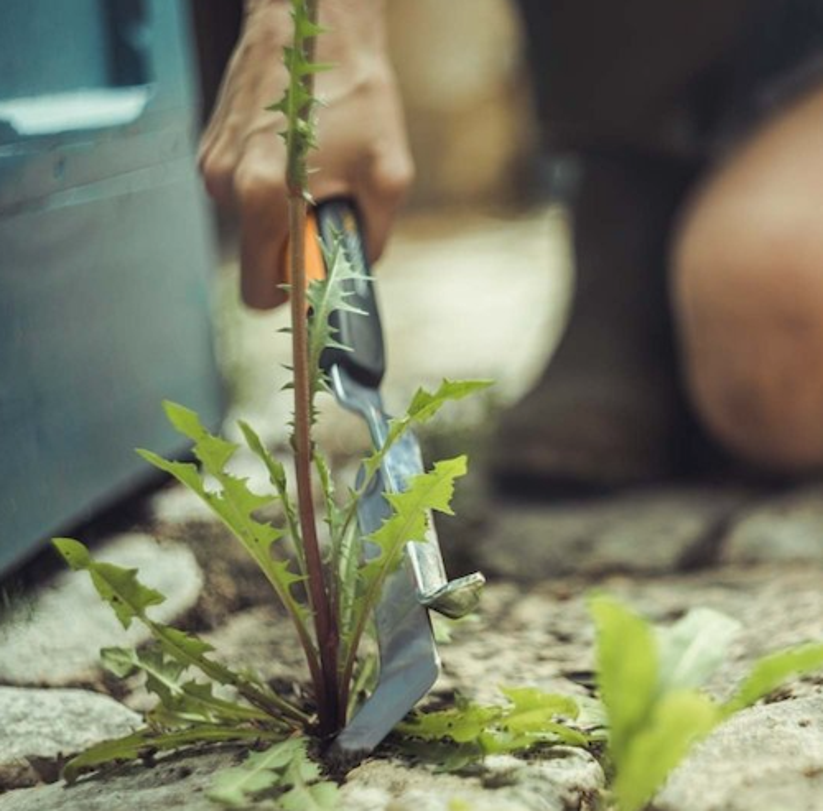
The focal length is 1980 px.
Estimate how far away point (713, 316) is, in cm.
135.9
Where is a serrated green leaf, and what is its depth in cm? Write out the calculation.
Position in the image: (155, 744)
Opposite edges: (66, 764), (270, 732)
Span in the image = sqrt((270 - 66)^2 + (764 - 732)^2) = 206 px
Physical span: about 9.0 cm
Depth = focal length * physical span / span in the image = 1980 * 9.0 / 206 = 86.5 cm
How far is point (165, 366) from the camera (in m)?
1.16
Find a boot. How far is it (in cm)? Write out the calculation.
Position in the image: (606, 346)
Opposite edges: (576, 491), (646, 158)
Span in the image = sqrt((646 - 576)^2 + (491 - 158)^2) = 340 px
Physical span: about 25.4 cm
Depth = focal length * physical span / span in the image = 1980 * 25.4 / 340 = 147.9 cm
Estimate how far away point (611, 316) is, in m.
1.51
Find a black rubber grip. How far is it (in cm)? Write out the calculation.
Position in the image: (359, 298)
Opposite edges: (339, 199), (367, 385)
Span in the image = sqrt((367 - 339)^2 + (385 - 199)^2) = 188 px
Physical span: about 8.9 cm
Depth = focal length * physical span / span in the image = 1980 * 8.9 / 188 = 93.7 cm
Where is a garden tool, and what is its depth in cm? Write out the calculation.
Position in the image: (374, 505)
Opposite edges: (344, 199), (409, 708)
Span in the image = sqrt((409 - 344)^2 + (708 - 199)^2) = 513 px
Physical span: about 22.4 cm
Depth = focal length * physical span / span in the image = 1980 * 22.4 / 513 = 86.5 cm
